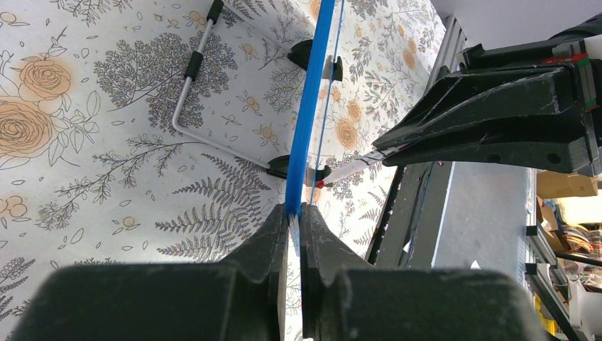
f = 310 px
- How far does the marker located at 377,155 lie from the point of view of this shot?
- roughly 24 cm
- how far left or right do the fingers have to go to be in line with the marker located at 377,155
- 6 cm to the right
